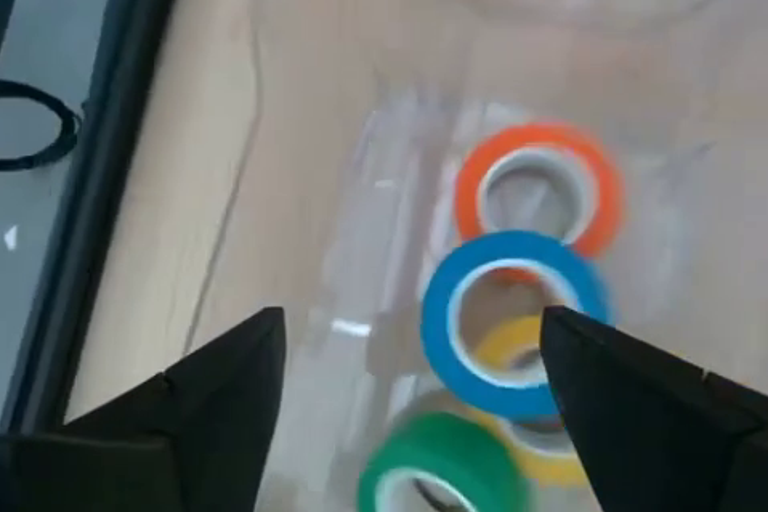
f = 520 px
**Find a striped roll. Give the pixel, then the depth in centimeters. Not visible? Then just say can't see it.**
can't see it

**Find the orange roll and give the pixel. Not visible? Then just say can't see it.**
(536, 138)

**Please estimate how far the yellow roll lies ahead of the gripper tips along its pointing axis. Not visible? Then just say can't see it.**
5.7 centimeters more.

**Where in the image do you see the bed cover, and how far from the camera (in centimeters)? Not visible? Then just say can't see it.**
can't see it

